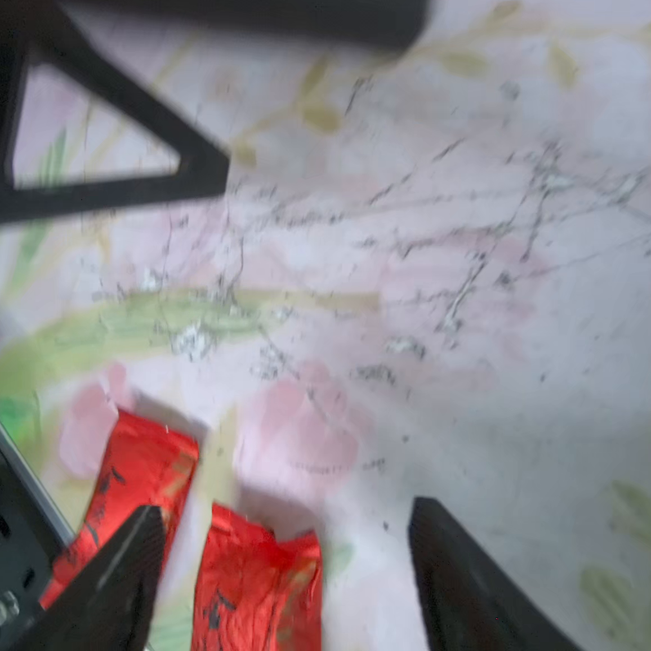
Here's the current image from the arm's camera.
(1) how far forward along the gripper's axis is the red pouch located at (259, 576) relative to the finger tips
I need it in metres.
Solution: 0.030 metres or so.
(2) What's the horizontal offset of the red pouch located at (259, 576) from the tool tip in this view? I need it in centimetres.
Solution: 1.0 centimetres to the left to line up with the red pouch located at (259, 576).
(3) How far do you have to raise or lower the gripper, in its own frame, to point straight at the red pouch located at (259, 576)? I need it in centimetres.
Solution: In the gripper frame, the vertical correction needed to align with the red pouch located at (259, 576) is 7.4 centimetres down.
